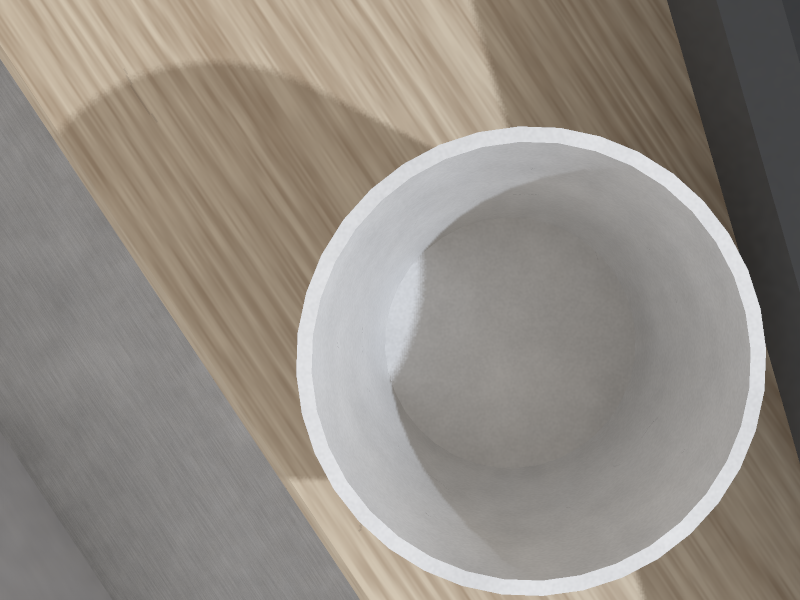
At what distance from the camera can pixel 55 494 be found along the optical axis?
57.89 inches

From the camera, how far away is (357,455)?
20.11 inches

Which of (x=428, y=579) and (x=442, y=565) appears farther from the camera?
(x=428, y=579)

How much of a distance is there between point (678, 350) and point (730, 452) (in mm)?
57

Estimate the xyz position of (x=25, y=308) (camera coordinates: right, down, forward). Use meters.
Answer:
(-0.219, 0.005, 1.468)

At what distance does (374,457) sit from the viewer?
52.4 cm

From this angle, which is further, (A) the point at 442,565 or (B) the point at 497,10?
(B) the point at 497,10

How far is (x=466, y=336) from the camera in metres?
0.58

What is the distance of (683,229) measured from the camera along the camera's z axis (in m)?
0.50

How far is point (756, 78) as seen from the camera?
51.1 cm

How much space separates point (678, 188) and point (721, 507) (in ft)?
0.40

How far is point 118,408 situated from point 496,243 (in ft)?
2.98

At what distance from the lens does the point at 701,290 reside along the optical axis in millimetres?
516

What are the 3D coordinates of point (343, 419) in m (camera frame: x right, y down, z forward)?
(-0.012, 0.024, 0.513)

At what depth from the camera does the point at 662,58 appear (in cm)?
58.5

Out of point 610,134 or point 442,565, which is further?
point 610,134
